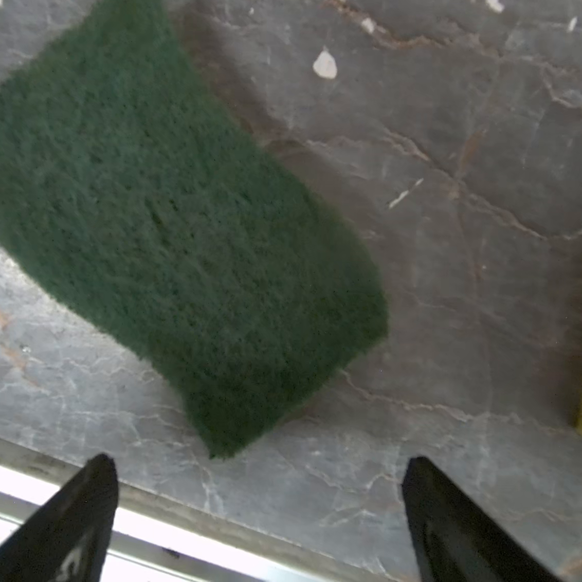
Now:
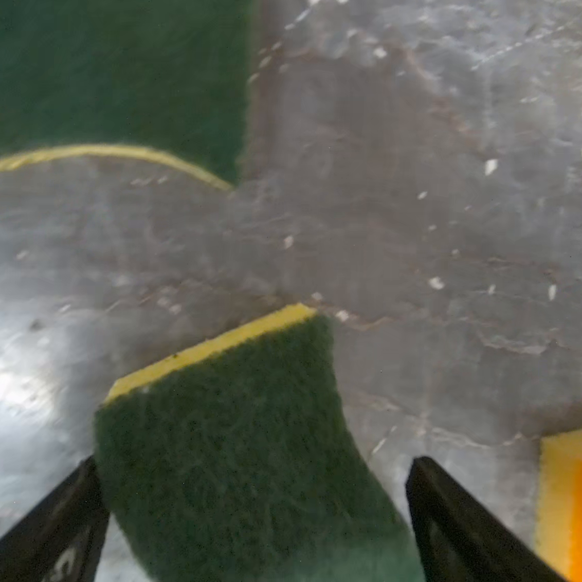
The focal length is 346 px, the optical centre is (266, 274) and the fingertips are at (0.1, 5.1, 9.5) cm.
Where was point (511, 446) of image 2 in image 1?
[573, 242]
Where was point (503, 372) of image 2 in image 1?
[573, 142]
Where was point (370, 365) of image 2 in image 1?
[398, 95]
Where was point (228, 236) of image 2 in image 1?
out of view
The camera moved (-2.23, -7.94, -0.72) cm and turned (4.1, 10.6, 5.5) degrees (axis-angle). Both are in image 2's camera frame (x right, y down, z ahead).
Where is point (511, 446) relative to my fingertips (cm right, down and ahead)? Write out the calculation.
Match in image 1: (573, 242)
Lens distortion: small
With the camera's turn undone = (573, 242) rotated by (-4.1, -10.6, -5.5) degrees = (470, 247)
Shift in y = 247 - 446 = -199 px
Pixels from centre = 247 - 274 = -27 px
Depth = (focal length * move down - pixels from centre * move ahead) / shift = (346 * (-7.94) - (-27) * (-0.72)) / (-199) = (-2747.24 - 19.44) / (-199) = -2766.68 / (-199) = 13.9 cm
Right of the camera ≈ 9.9 cm
Down from the camera ≈ 6.4 cm
Offset = (right, down, depth) - fingertips = (9.9, 6.4, 13.9) - (0.1, 5.1, 9.5) = (9.8, 1.3, 4.4) cm
Between the fingers? no
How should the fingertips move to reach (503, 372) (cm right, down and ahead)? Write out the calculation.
Match in image 1: (573, 142)
Lens distortion: small
With the camera's turn undone = (573, 142) rotated by (-4.1, -10.6, -5.5) degrees = (458, 162)
Shift in y = 162 - 372 = -210 px
Pixels from centre = 162 - 274 = -112 px
Depth = (focal length * move down - pixels from centre * move ahead) / shift = (346 * (-7.94) - (-112) * (-0.72)) / (-210) = (-2747.24 - 80.64) / (-210) = -2827.88 / (-210) = 13.5 cm
Right of the camera ≈ 9.3 cm
Down from the camera ≈ 3.6 cm
Offset = (right, down, depth) - fingertips = (9.3, 3.6, 13.5) - (0.1, 5.1, 9.5) = (9.2, -1.5, 4.0) cm
Between the fingers? no
